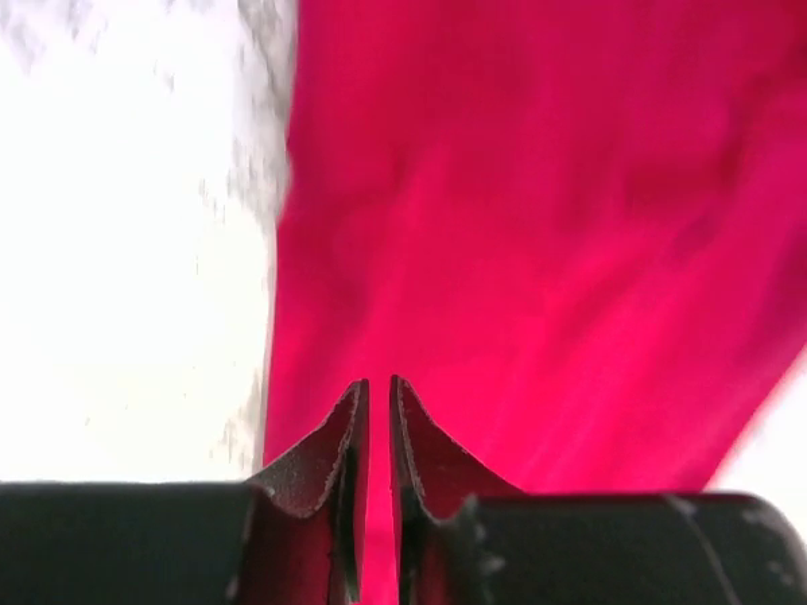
L/R offset from the gripper to the red cloth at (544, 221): 53 mm to the right.
fingertips to the red cloth along approach axis: 51 mm.
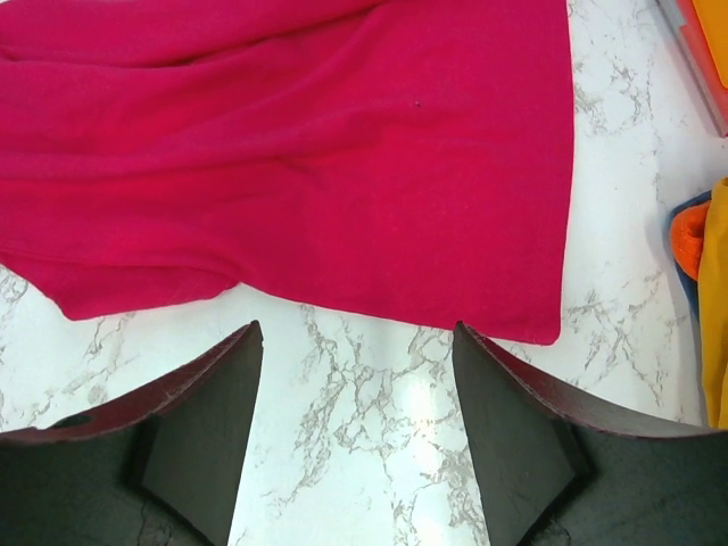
L/R offset from the gripper to the red cloth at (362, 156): 4 mm to the right.
fingertips to the red cloth along approach axis: 185 mm.
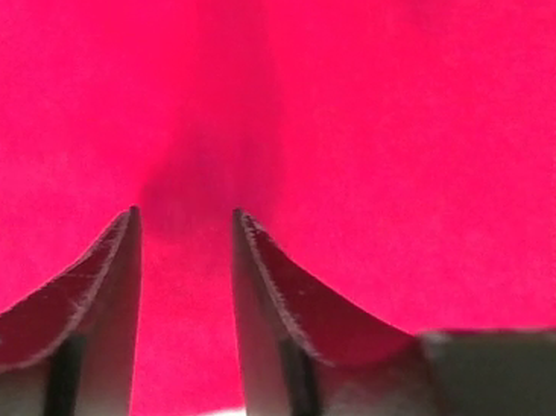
L/R offset from the gripper to the red cloth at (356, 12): 42 mm to the right.
fingertips to the red cloth along approach axis: 36 mm.
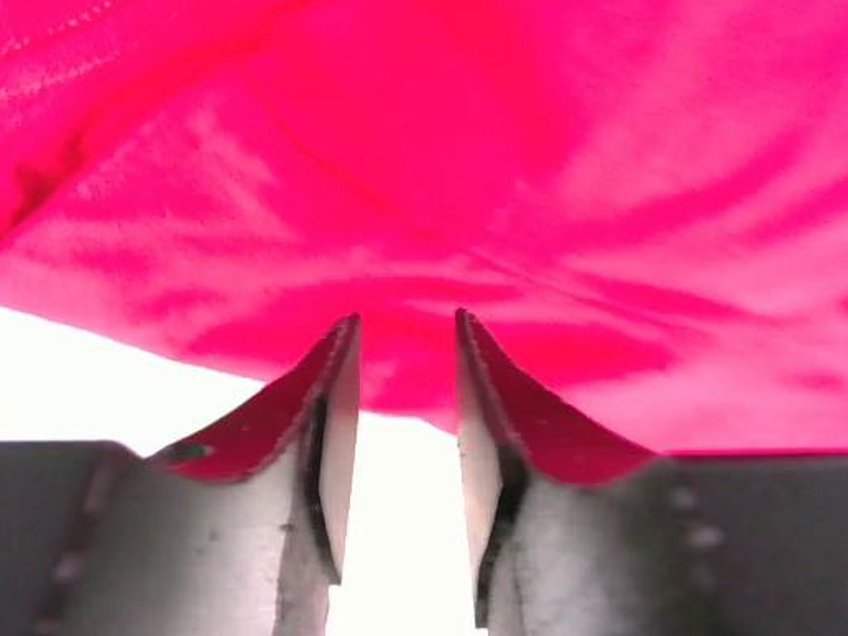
L/R offset from the gripper to the red cloth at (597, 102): 44 mm to the right.
fingertips to the red cloth along approach axis: 39 mm.
